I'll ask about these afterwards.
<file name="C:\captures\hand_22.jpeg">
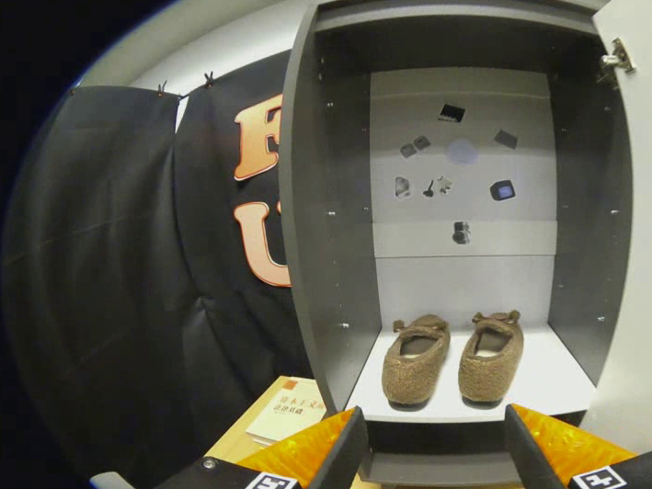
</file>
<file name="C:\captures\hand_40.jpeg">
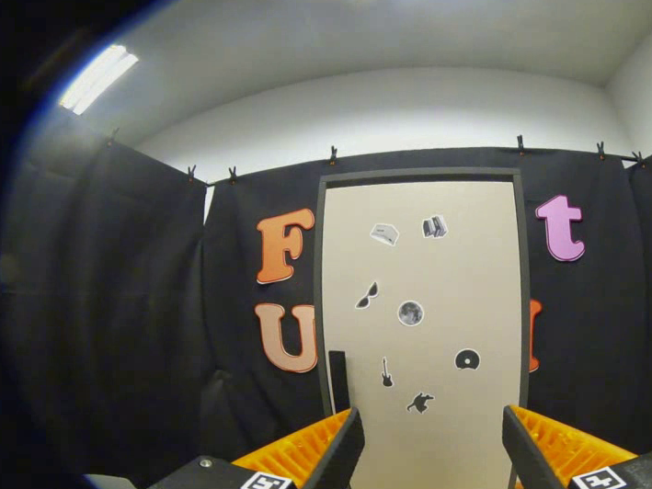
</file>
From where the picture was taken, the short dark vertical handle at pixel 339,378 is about 45 centimetres away.
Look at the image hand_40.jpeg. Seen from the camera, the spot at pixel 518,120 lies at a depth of 123 centimetres.
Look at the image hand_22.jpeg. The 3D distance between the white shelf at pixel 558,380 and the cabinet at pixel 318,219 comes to 38 centimetres.
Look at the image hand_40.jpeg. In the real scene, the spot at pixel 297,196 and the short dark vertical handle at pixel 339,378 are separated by 93 centimetres, point to point.
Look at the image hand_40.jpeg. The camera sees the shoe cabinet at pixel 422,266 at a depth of 45 centimetres.
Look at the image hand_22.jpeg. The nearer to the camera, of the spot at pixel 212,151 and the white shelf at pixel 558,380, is the white shelf at pixel 558,380.
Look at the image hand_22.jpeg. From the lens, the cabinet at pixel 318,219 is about 31 centimetres away.
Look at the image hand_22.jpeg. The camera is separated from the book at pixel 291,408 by 54 centimetres.
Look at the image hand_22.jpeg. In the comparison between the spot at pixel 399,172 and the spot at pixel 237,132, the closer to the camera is the spot at pixel 399,172.
